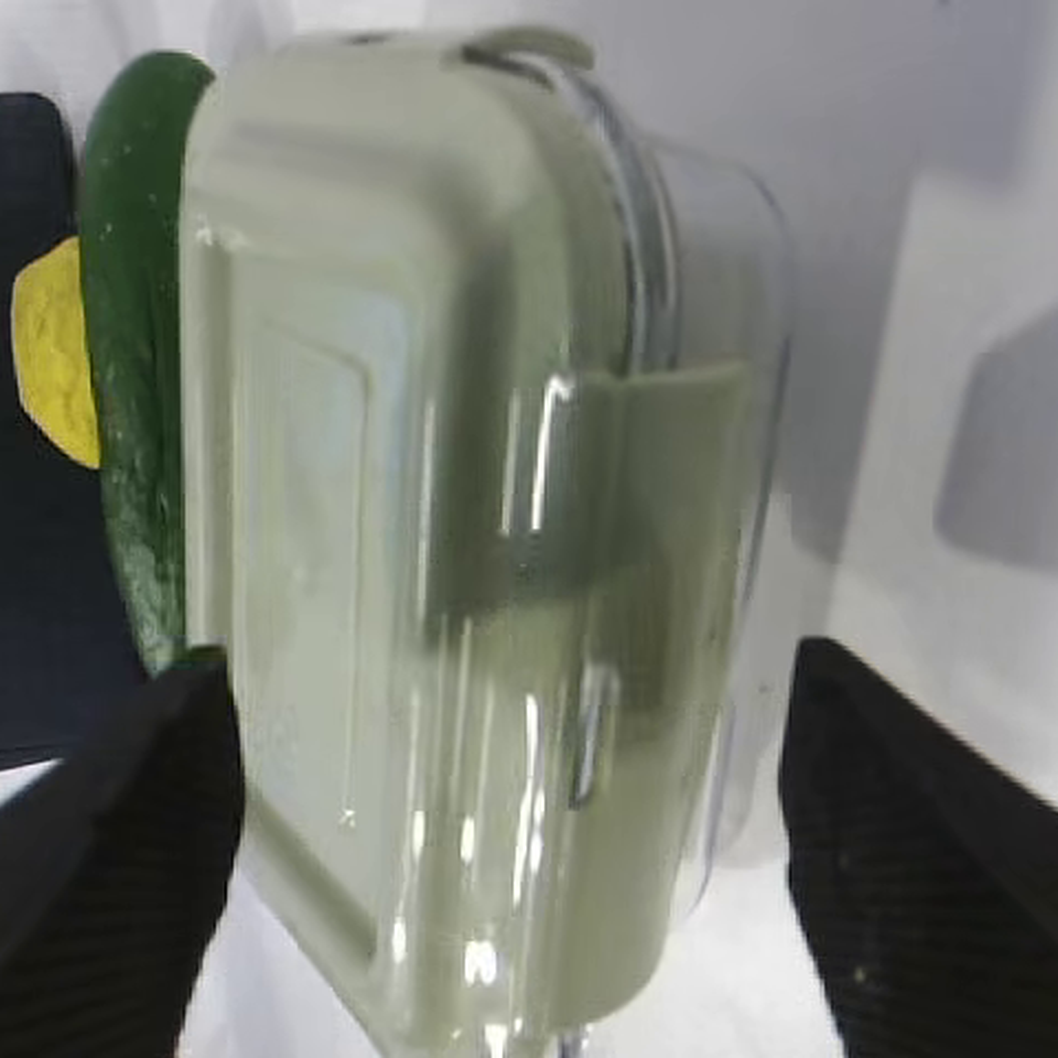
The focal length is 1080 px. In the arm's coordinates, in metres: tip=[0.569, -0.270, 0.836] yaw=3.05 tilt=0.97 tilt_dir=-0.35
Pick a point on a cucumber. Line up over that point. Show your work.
Cucumber: at (135, 155)
Going straight down, the gripper lands at: (540, 704)
Gap right in the image ≈ -0.171 m
Gap up in the image ≈ 0.073 m
Image right, in the arm's axes = (cos(yaw), sin(yaw)) = (cos(3.05), sin(3.05)) = (-0.996, 0.091)
Image up, in the arm's axes = (-sin(yaw), cos(yaw)) = (-0.091, -0.996)
Move = gap right · image right + gap up · image up = -0.171 · (-0.996, 0.091) + 0.073 · (-0.091, -0.996) = (0.164, -0.088) m
Target = tip + move = (0.569, -0.270) + (0.164, -0.088) = (0.733, -0.358) m
Length of the move = √(0.164² + (-0.088)²) = 0.186 m
Lined up before moving (within 0.02 m)? 0.186 ≥ 0.02, so no
